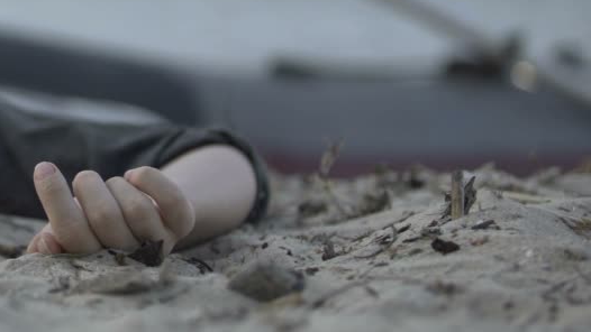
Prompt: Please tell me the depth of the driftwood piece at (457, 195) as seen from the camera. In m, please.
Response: That's 0.679 meters.

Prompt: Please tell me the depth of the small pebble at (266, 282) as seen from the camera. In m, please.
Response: That's 0.587 meters.

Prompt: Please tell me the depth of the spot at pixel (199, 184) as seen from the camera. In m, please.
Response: That's 0.830 meters.

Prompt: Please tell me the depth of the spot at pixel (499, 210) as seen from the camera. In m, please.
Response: That's 0.671 meters.

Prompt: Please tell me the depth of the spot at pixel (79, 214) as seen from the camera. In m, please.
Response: That's 0.677 meters.

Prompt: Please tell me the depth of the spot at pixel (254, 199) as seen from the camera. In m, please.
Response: That's 0.880 meters.

